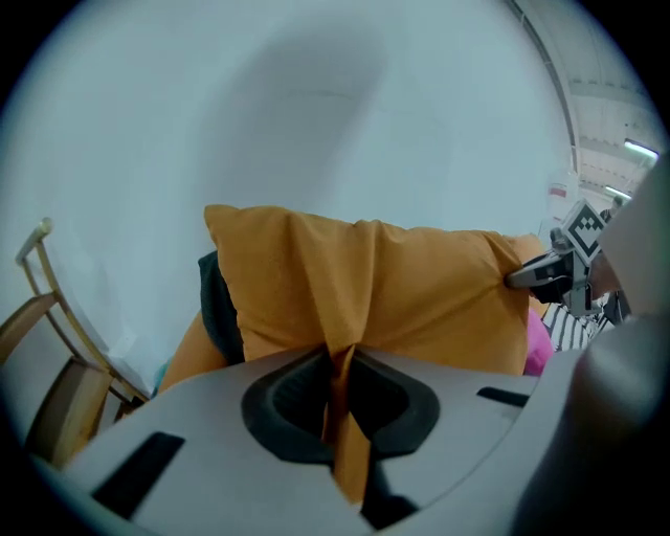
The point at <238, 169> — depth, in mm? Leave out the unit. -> 236
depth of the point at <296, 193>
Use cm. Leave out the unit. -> 28.4
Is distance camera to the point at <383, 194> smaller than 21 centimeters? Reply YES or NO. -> NO.
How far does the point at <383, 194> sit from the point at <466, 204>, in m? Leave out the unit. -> 0.319
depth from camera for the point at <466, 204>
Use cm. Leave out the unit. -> 40.0
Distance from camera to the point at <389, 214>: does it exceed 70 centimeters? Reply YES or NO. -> NO.
